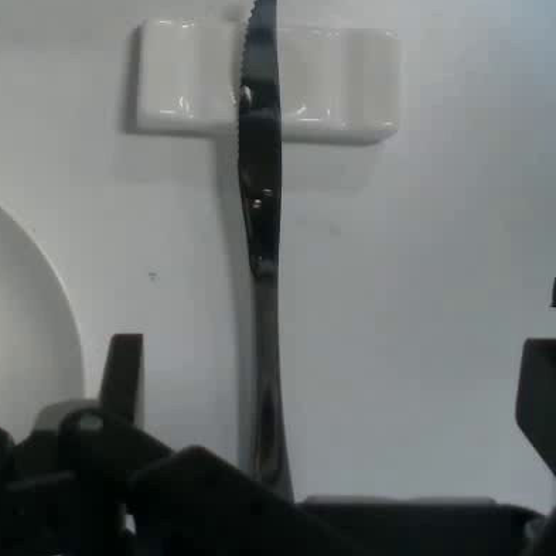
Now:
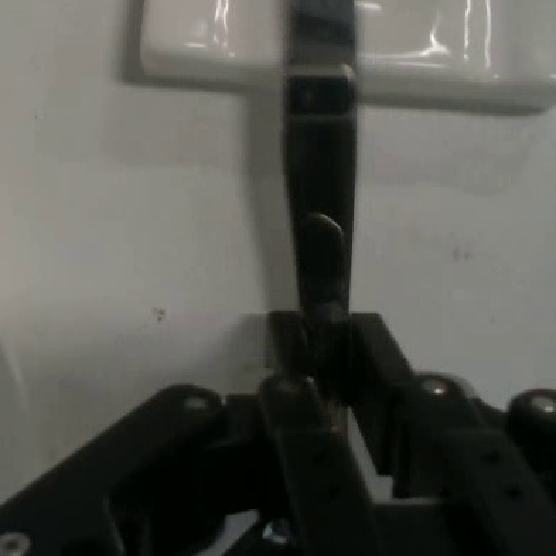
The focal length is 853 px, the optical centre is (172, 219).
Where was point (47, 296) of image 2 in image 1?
[83, 266]
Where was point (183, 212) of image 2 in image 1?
[165, 212]
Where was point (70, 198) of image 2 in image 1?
[95, 206]
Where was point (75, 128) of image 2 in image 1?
[96, 162]
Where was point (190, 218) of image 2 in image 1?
[169, 215]
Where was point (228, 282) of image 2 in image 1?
[195, 253]
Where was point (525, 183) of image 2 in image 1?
[371, 186]
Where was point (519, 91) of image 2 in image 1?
[361, 132]
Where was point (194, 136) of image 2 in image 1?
[170, 164]
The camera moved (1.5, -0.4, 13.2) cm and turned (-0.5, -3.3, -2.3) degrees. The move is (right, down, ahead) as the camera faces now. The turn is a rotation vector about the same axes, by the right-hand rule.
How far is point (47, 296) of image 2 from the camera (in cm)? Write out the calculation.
Match in image 1: (83, 266)
Lens distortion: small
With the camera's turn undone = (83, 266) rotated by (0.5, 3.3, 2.3) degrees = (131, 256)
Parallax in x = 131 - 47 = 84 px
Pixels from centre = 131 - 172 = -41 px
Depth = (focal length * move right - pixels from centre * move ahead) / parallax = (853 * 1.5 - (-41) * 13.2) / 84 = (1279.5 - (-541.2)) / 84 = 1820.7 / 84 = 21.7 cm
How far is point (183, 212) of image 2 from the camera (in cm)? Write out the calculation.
Match in image 1: (165, 212)
Lens distortion: small
With the camera's turn undone = (165, 212) rotated by (0.5, 3.3, 2.3) degrees = (215, 205)
Parallax in x = 215 - 183 = 32 px
Pixels from centre = 215 - 172 = 43 px
Depth = (focal length * move right - pixels from centre * move ahead) / parallax = (853 * 1.5 - 43 * 13.2) / 32 = (1279.5 - 567.6) / 32 = 711.9 / 32 = 22.2 cm
